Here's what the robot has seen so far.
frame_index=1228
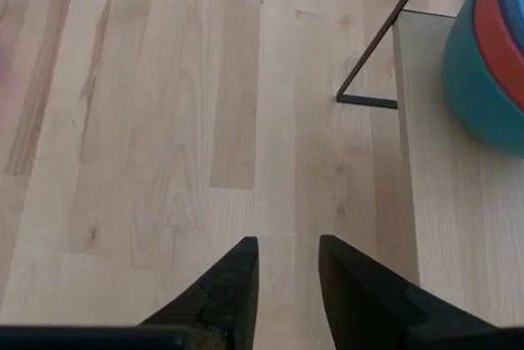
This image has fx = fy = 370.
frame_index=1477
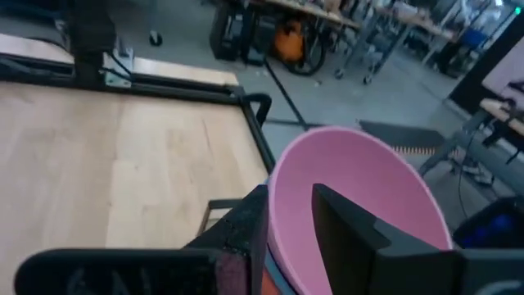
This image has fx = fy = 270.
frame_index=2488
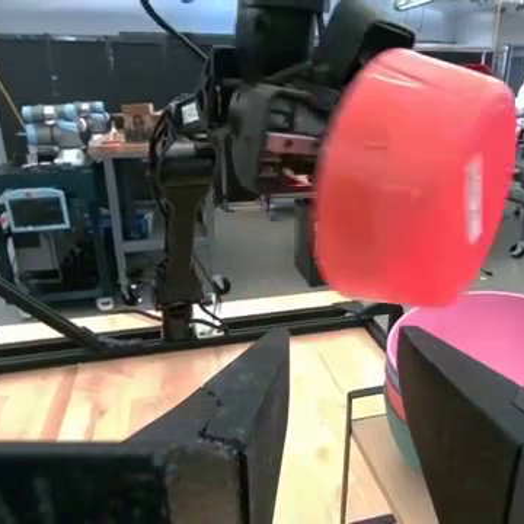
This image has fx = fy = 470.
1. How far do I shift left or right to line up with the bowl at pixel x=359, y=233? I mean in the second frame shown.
0.5 in right
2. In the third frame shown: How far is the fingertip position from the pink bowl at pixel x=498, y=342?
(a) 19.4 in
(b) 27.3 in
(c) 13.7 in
c
